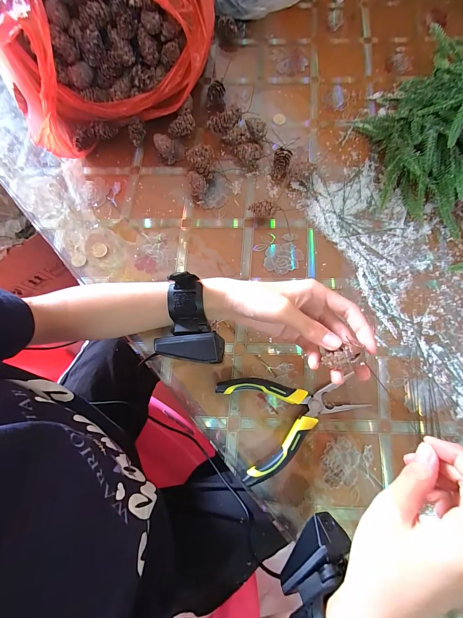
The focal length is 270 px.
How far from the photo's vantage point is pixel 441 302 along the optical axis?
0.33 m

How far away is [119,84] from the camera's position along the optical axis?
0.32 m

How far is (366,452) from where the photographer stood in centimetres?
29.4

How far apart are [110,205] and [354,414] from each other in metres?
0.40

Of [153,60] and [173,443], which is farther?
[173,443]

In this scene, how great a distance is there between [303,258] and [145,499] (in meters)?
0.30

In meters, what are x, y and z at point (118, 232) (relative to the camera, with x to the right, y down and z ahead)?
(-0.150, -0.101, 0.354)

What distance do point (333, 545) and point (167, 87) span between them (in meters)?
0.51

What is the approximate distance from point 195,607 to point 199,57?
0.66m

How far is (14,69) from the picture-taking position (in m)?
0.31

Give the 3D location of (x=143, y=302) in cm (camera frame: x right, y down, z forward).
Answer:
(-9.0, -0.6, 27.2)

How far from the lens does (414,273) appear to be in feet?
1.10

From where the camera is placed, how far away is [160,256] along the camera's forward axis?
1.138 ft

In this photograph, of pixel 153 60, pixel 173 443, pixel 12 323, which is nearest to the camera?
pixel 12 323

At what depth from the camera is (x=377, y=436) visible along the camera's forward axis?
29.8 cm

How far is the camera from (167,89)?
33.8cm

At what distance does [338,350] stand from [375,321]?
0.14 m

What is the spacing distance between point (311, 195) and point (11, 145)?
431 mm

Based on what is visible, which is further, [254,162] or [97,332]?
[254,162]

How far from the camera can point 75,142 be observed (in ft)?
1.19

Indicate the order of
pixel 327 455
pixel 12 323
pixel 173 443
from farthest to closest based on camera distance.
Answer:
pixel 173 443 → pixel 327 455 → pixel 12 323

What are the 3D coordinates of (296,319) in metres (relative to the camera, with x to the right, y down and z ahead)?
(0.054, 0.009, 0.224)

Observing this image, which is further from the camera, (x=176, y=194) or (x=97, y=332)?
(x=176, y=194)
